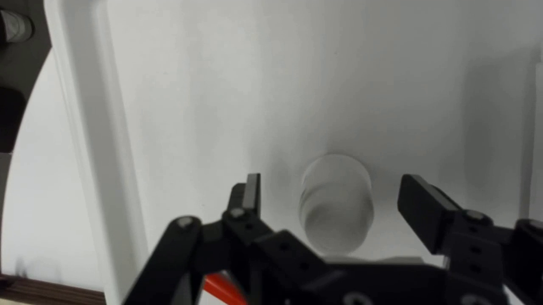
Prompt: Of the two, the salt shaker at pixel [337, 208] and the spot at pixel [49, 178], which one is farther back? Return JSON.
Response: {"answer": "spot at pixel [49, 178]"}

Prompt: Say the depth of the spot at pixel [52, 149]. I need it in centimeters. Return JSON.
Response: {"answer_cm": 26.0}

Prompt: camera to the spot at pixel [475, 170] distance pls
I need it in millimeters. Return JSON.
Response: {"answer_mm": 193}

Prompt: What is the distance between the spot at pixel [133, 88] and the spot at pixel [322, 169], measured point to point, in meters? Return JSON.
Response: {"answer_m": 0.150}

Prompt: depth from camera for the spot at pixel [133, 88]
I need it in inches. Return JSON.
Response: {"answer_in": 9.0}

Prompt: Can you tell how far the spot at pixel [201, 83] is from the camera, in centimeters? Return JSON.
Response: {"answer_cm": 21.5}

